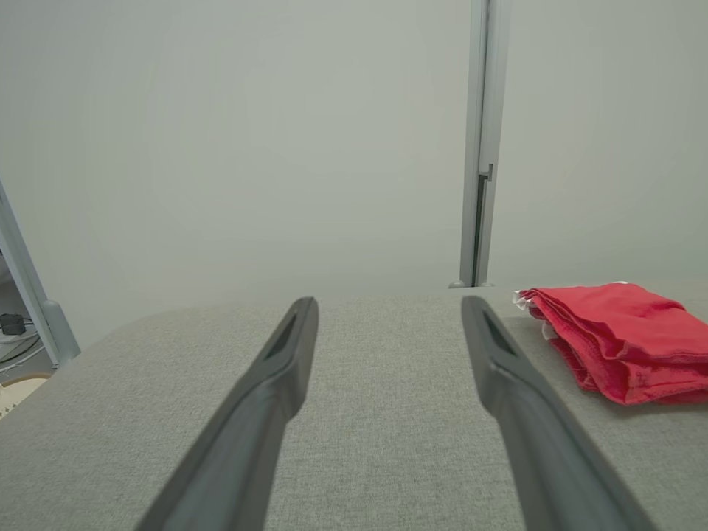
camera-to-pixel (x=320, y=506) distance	22.1 centimetres
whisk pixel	Not in the image
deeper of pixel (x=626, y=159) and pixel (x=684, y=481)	Pixel (x=626, y=159)
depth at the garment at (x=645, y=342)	24.9 centimetres
